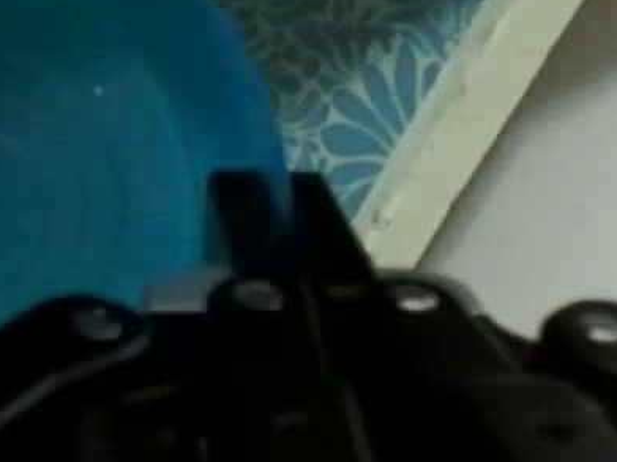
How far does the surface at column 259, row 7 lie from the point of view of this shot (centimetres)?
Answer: Approximately 25.3 cm.
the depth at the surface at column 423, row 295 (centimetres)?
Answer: Approximately 13.5 cm.
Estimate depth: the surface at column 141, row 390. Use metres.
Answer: Approximately 0.121 m.
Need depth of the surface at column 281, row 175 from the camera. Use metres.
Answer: Approximately 0.165 m.
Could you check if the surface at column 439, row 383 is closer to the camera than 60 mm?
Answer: No.
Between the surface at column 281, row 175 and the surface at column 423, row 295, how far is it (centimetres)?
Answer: Approximately 3.7 cm.
